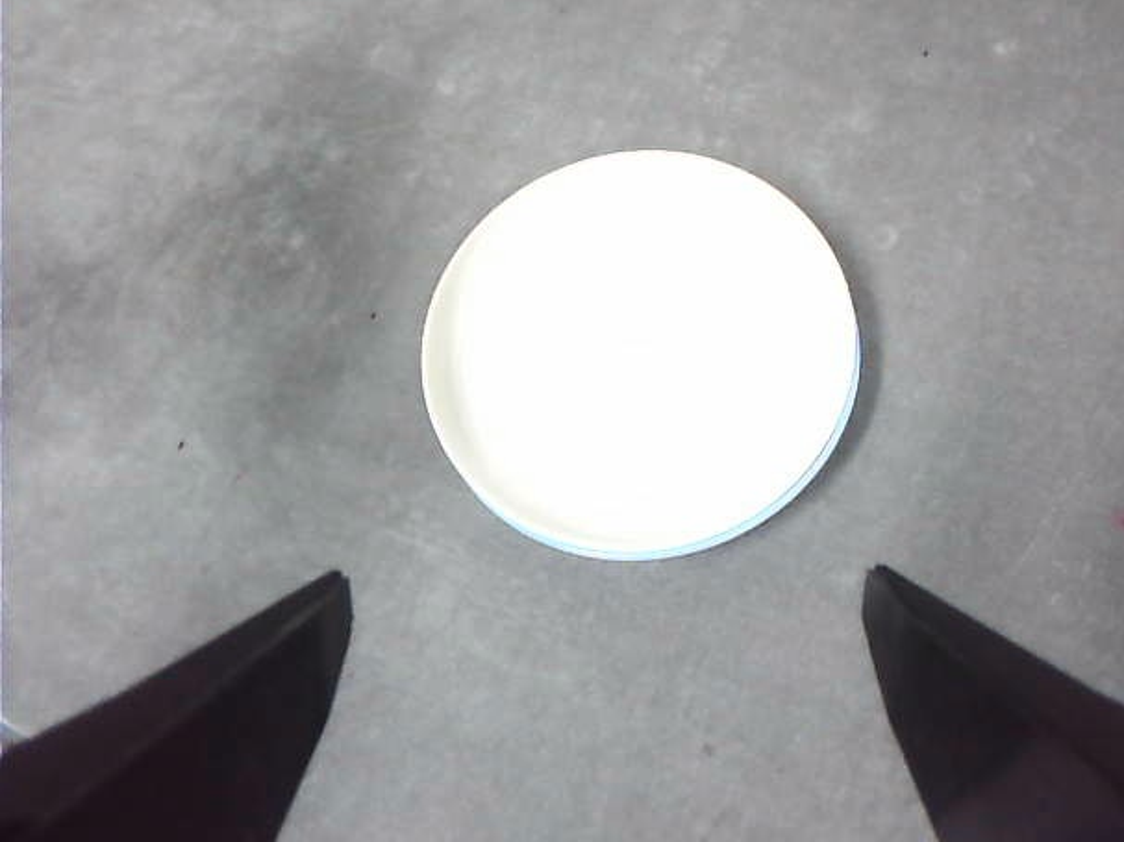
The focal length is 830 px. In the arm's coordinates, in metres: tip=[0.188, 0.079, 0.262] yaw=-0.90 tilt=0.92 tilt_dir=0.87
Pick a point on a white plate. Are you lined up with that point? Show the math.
White plate: at (639, 359)
Going straight down, the gripper lands at: (759, 772)
Gap right in the image ≈ -0.042 m
Gap up in the image ≈ 0.187 m
Image right, in the arm's axes = (cos(yaw), sin(yaw)) = (cos(-0.90), sin(-0.90)) = (0.622, -0.783)
Image up, in the arm's axes = (-sin(yaw), cos(yaw)) = (0.783, 0.622)
Move = gap right × image right + gap up × image up = -0.042 × (0.622, -0.783) + 0.187 × (0.783, 0.622) = (0.120, 0.149) m
New position = tip + move = (0.188, 0.079) + (0.120, 0.149) = (0.308, 0.228) m
Length of the move = √(0.120² + 0.149²) = 0.191 m
Lined up (within 0.02 m)? 0.191 ≥ 0.02, so no
